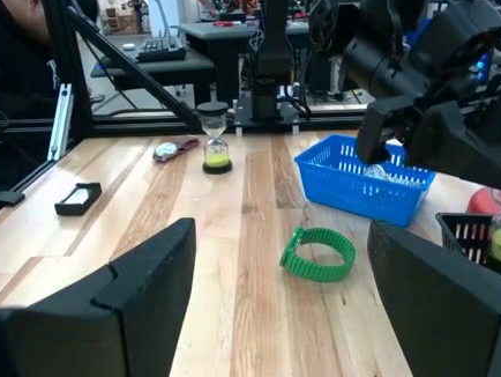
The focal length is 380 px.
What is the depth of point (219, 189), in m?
0.521
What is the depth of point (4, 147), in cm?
108.0
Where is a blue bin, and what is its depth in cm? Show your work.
Pixel: (381, 199)
Edge pixels: (297, 156), (426, 194)
Span in the image = √((426 − 297)² + (194 − 156)²) = 134 px
True span ≈ 15.4 cm
Distance from the camera = focal length × true span / span in the image = 380 × 15.4 / 134 = 43.7 cm
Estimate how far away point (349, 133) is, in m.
0.704
